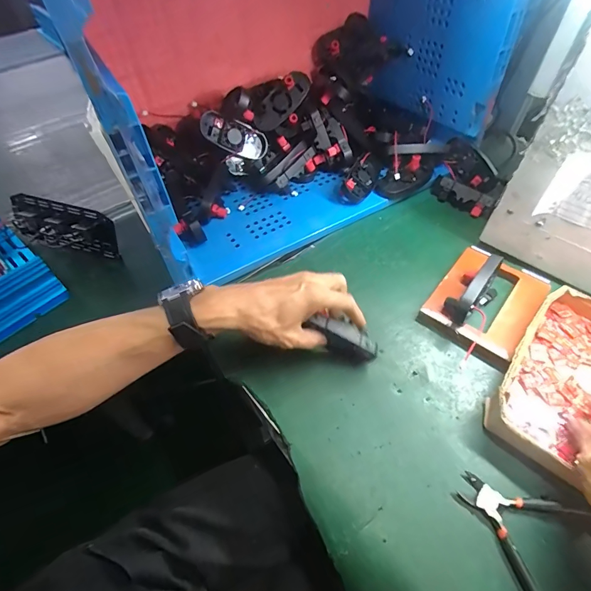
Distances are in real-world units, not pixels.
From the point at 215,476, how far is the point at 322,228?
397 mm

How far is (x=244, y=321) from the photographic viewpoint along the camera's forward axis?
0.374 m

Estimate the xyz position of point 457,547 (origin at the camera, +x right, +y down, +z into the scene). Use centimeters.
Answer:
(15.2, 23.6, 34.7)

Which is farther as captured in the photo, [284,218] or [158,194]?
[284,218]

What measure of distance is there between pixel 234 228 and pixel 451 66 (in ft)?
1.472

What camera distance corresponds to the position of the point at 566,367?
0.444 metres

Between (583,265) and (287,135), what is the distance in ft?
1.647

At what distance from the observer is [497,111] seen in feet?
2.269

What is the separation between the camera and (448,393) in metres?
0.439

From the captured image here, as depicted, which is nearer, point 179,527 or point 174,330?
point 174,330

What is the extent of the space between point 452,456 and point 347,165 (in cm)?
49.1

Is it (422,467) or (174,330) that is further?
(422,467)

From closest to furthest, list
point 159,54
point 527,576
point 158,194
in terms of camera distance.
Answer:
point 527,576 < point 158,194 < point 159,54

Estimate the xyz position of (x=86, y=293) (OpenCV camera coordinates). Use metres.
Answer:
(-0.323, -0.002, 0.570)

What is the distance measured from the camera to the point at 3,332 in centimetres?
50.7

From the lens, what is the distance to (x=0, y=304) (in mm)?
494

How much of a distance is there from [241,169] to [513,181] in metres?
0.434

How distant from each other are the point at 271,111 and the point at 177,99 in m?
0.171

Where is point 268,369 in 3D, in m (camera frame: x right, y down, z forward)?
(-0.034, 0.093, 0.462)

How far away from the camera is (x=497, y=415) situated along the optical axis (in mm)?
389

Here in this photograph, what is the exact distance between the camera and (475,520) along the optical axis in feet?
1.183

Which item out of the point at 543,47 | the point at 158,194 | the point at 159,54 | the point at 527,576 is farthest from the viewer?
the point at 159,54

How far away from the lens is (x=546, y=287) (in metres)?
0.507
